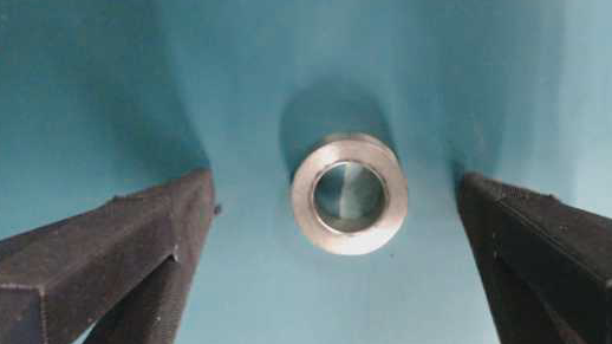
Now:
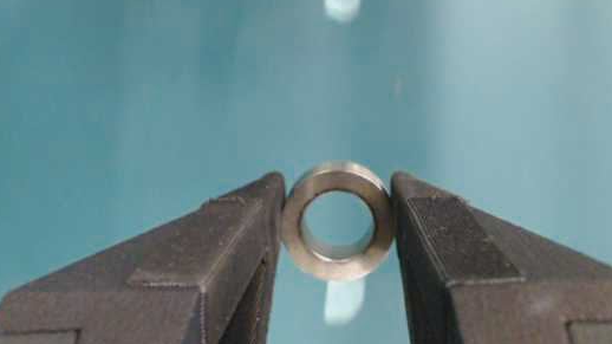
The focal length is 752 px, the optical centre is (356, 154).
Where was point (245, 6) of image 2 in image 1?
out of view
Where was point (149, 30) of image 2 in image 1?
out of view
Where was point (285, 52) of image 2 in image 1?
out of view
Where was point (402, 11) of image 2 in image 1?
out of view
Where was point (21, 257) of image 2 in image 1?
out of view
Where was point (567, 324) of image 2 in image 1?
on the gripper
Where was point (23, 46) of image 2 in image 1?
out of view
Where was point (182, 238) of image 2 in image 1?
on the gripper
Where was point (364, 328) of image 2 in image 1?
[383, 257]
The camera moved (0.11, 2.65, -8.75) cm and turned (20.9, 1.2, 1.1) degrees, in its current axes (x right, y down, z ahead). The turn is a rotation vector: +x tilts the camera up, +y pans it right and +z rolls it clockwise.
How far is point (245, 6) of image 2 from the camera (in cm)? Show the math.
Match in image 1: out of view, so can't triangulate
Depth by eye ≈ 24.8 cm
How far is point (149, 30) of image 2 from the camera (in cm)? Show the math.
Match in image 1: out of view, so can't triangulate
Depth by eye ≈ 24.5 cm
